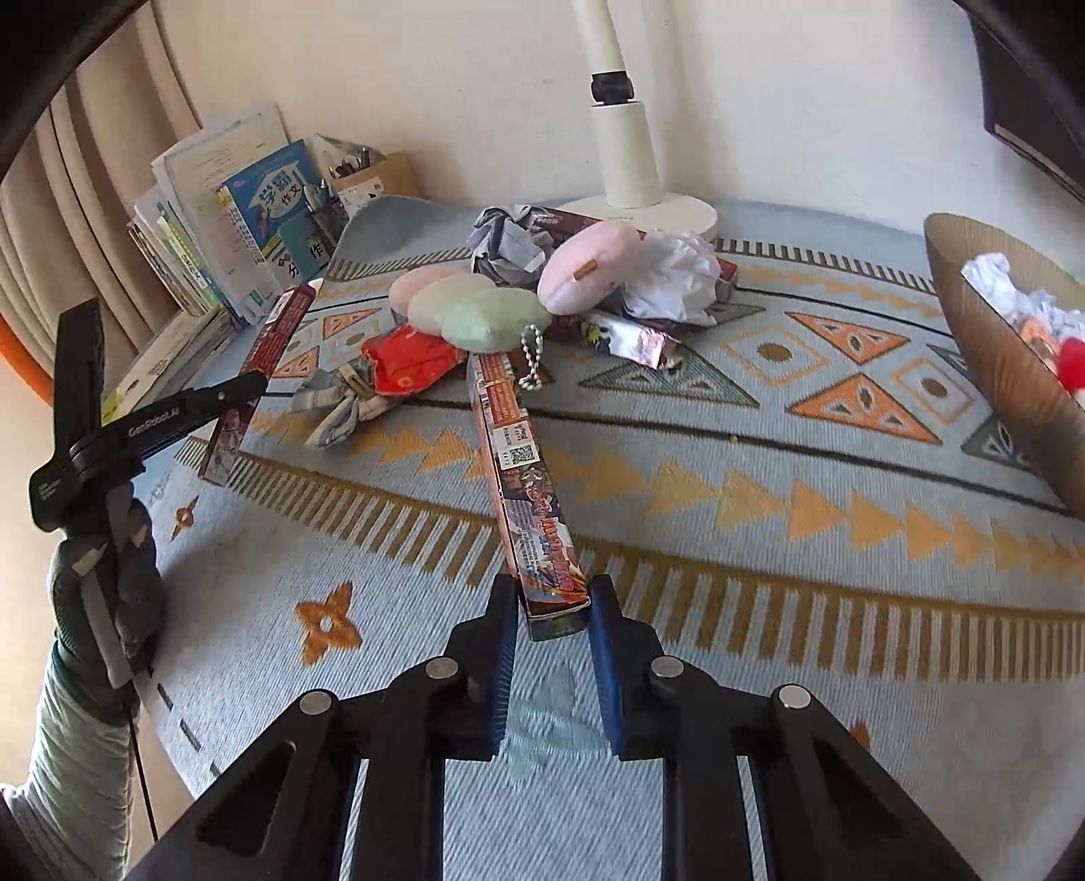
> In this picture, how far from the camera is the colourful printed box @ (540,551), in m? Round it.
The camera is 0.12 m from the colourful printed box @ (540,551).
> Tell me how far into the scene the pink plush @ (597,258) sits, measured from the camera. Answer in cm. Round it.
15 cm.
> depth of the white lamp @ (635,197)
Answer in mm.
Estimated at 297 mm.
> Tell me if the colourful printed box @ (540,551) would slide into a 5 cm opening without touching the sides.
yes
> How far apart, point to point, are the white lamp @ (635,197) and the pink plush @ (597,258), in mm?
~217 mm
